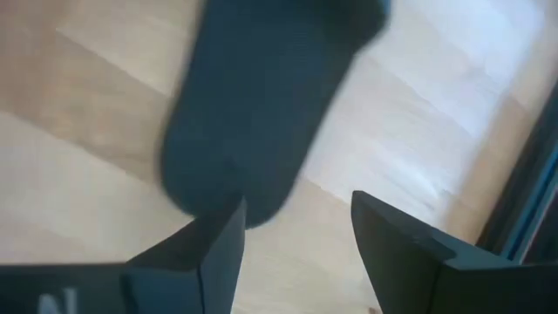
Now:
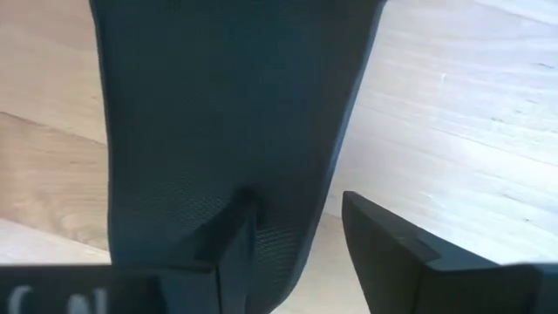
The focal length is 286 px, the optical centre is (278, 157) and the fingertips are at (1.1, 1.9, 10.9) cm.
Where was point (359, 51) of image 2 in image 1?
[337, 81]
